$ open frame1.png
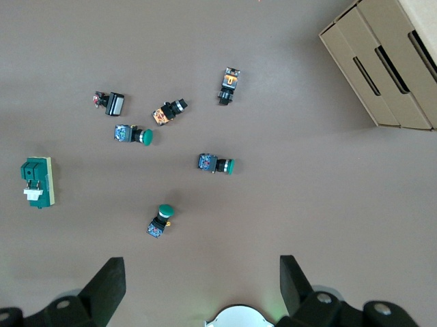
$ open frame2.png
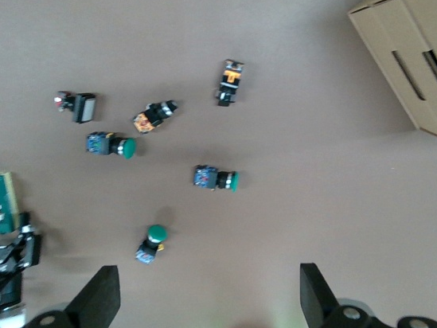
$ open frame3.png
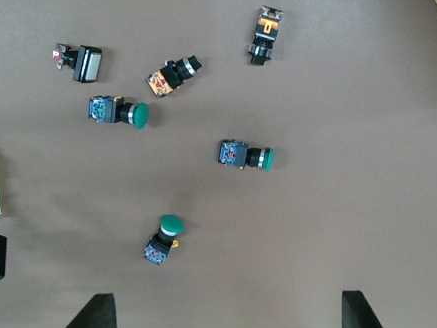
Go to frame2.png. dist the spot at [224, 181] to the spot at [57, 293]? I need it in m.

0.48

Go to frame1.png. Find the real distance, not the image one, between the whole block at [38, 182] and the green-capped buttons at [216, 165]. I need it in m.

0.42

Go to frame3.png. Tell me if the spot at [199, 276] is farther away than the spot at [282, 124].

Yes.

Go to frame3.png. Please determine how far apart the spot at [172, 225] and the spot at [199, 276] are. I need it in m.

0.11

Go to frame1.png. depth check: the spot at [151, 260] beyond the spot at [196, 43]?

Yes.

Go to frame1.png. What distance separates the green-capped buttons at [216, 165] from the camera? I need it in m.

0.60

